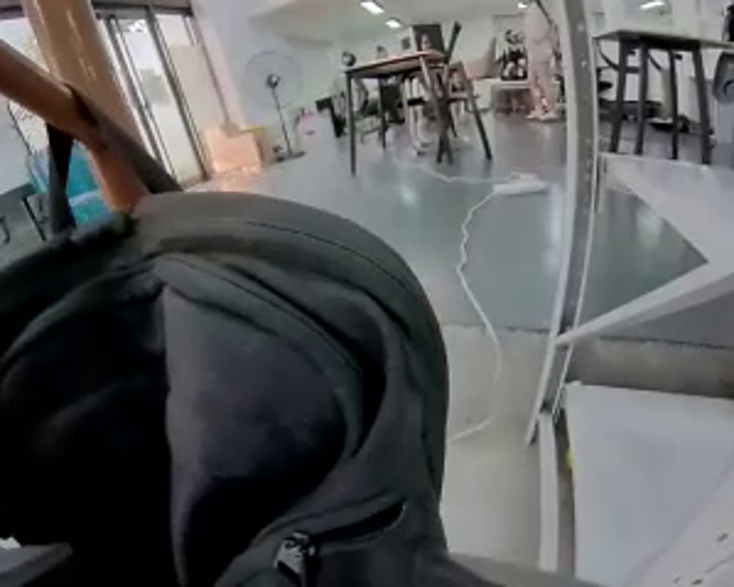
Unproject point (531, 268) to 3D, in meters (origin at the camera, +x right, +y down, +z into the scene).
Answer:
(0.487, -0.082, 1.138)

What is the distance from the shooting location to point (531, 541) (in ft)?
2.210

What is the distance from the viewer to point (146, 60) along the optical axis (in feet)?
12.280

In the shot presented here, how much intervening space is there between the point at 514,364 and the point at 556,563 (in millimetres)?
446

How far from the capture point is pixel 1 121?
6.643 feet

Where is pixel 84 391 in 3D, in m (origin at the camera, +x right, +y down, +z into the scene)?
(-0.135, 0.043, 0.139)

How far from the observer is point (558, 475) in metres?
0.707

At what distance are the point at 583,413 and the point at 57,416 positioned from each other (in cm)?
91.4

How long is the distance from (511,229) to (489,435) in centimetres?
80.5

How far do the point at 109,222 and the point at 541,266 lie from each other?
1.187 meters

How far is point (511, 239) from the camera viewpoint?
135.6 cm

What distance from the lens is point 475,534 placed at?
70.9 cm

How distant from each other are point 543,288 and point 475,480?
532 millimetres

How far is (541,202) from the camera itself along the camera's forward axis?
5.475 feet

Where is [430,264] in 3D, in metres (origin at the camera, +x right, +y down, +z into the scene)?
(0.209, -0.097, 1.275)

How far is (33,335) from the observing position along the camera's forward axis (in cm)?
12.6

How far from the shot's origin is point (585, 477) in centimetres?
63.4

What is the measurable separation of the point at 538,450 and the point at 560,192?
51.31 inches
